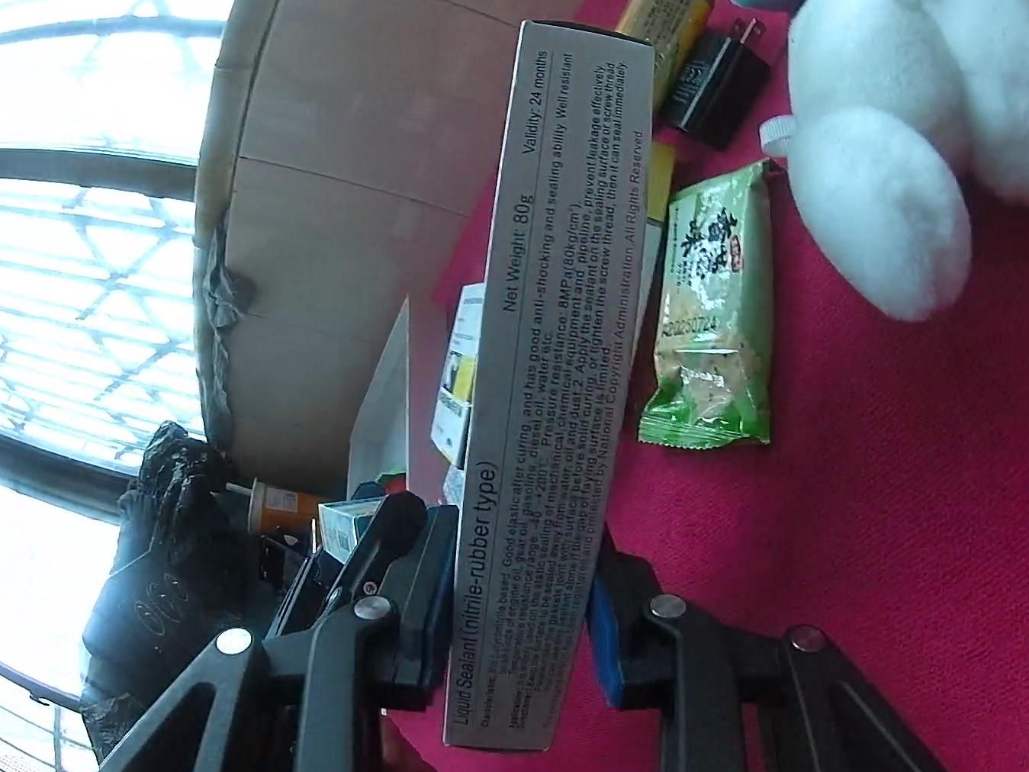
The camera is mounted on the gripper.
Input: Scrolling through this picture from its lower end, which of the green snack packet near (716, 314) or the black plug do you come across first?
Output: the green snack packet
Input: If the robot turns its camera a little to the left, does the black plug move toward the middle of the view?
Output: no
Input: Would a gripper entering from the left border of the photo reach the black plug sooner than one entering from the right border?
Output: no
